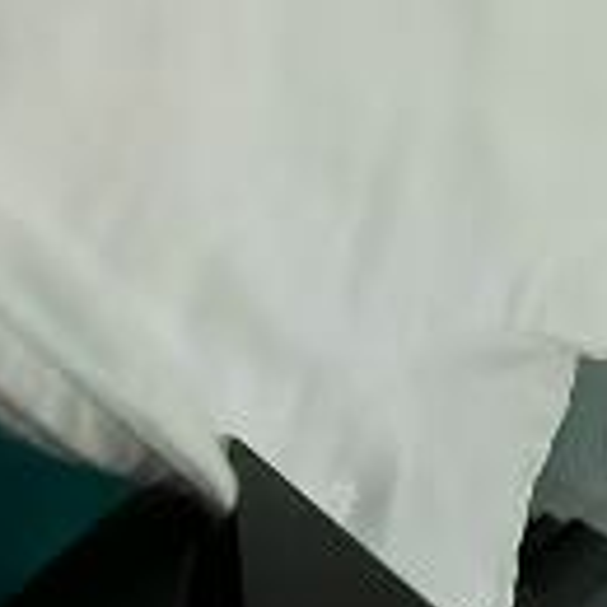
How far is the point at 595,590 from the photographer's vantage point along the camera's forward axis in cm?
56.6

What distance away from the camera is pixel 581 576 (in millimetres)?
549

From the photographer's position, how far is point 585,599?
561 mm

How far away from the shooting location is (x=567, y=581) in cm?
53.9
